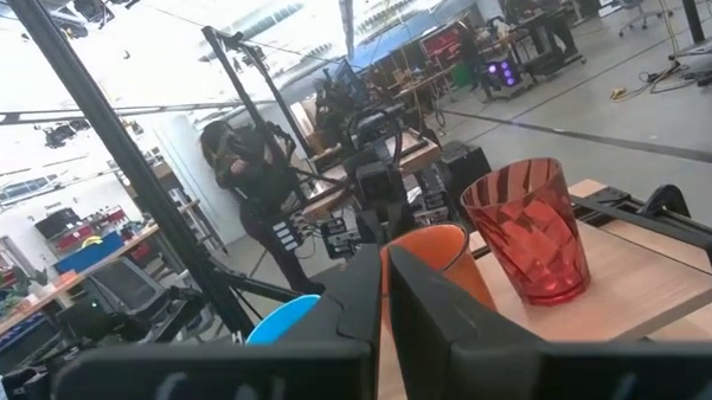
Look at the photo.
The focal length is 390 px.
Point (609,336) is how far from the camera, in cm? 28.4 centimeters
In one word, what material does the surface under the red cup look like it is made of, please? Wood
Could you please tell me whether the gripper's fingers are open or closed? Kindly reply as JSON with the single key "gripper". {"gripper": "closed"}
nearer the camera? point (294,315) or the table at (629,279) the table at (629,279)
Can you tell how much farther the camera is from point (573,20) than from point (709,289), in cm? 437.6 centimeters
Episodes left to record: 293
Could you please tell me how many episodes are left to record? 293 episodes
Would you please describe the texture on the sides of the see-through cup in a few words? Angular, faceted shapes
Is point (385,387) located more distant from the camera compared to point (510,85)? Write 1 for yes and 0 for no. 0
